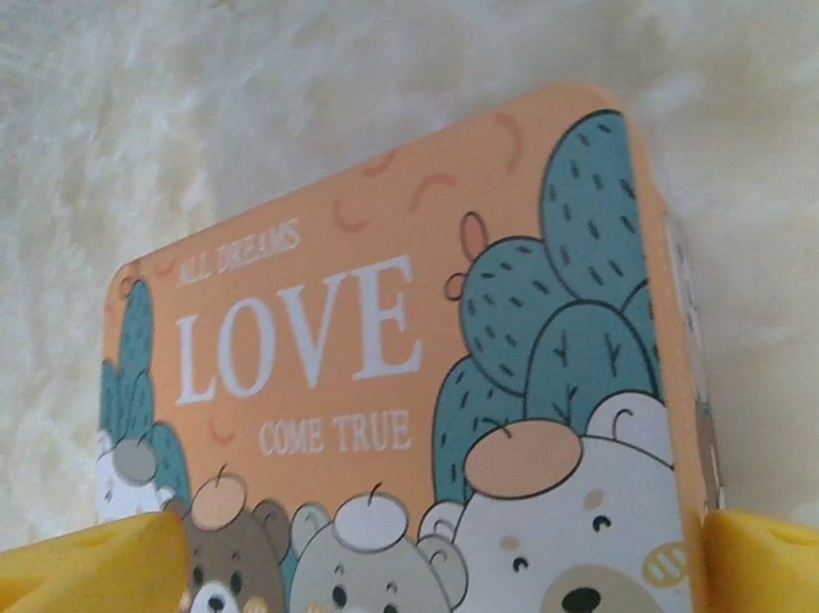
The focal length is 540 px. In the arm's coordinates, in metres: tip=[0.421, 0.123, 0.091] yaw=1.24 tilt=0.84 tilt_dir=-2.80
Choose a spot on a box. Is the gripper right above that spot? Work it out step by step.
Box: pixel (406, 391)
Spot straight below the gripper: (456, 534)
Error right in the image ≈ -0.011 m
Error up in the image ≈ 0.026 m
Image right, in the arm's axes = (cos(yaw), sin(yaw)) = (cos(1.24), sin(1.24)) = (0.325, 0.946)
Image up, in the arm's axes = (-sin(yaw), cos(yaw)) = (-0.946, 0.325)
Move = error right × image right + error up × image up = -0.011 × (0.325, 0.946) + 0.026 × (-0.946, 0.325) = (-0.028, -0.002) m
Goal = tip + move = (0.421, 0.123) + (-0.028, -0.002) = (0.393, 0.121) m
Length of the move = √((-0.028)² + (-0.002)²) = 0.028 m
Lined up (within 0.02 m)? 0.028 ≥ 0.02, so no
